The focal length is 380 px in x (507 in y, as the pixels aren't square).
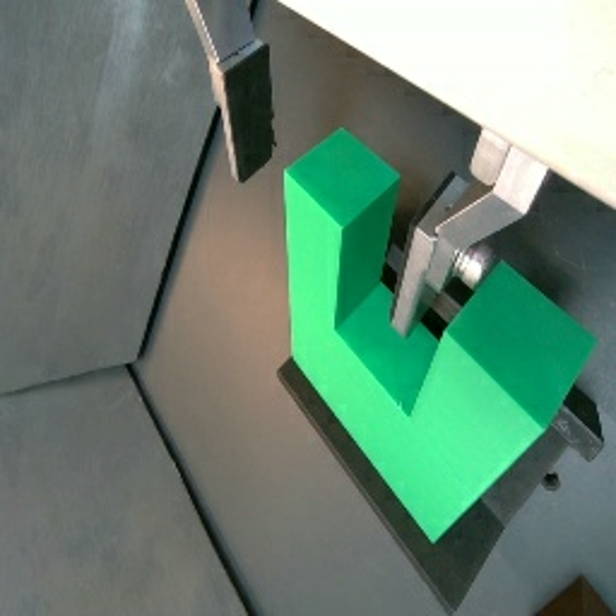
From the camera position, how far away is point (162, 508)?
0.311 m

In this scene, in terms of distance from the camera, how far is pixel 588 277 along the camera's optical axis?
16.0 cm

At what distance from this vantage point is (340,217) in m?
0.125

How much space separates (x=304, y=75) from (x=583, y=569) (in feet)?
0.809

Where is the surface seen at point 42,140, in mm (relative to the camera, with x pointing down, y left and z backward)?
(-96, 198, -284)

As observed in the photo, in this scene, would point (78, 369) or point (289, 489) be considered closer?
point (289, 489)

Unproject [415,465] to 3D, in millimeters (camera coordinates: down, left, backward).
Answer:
(49, -47, -154)

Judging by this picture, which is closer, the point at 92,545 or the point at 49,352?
the point at 92,545

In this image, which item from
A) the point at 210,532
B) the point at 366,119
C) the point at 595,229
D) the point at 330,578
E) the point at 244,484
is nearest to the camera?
the point at 595,229

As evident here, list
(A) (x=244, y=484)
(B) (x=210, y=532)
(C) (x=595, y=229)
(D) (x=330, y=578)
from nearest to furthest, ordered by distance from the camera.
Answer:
1. (C) (x=595, y=229)
2. (D) (x=330, y=578)
3. (A) (x=244, y=484)
4. (B) (x=210, y=532)

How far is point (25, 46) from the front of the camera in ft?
0.862

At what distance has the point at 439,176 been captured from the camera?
19.5 cm

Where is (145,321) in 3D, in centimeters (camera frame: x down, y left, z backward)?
(0.9, 14.1, -33.9)

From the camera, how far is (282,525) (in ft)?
0.864

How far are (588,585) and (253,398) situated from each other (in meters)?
0.200

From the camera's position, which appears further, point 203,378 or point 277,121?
point 203,378

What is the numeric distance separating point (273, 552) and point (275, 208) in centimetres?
18.4

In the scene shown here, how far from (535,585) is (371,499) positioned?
8.1cm

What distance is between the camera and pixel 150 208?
304 millimetres

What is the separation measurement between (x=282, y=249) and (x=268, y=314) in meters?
0.036

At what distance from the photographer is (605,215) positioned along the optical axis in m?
0.156

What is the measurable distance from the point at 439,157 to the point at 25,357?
0.375m

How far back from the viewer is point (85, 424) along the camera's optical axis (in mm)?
346
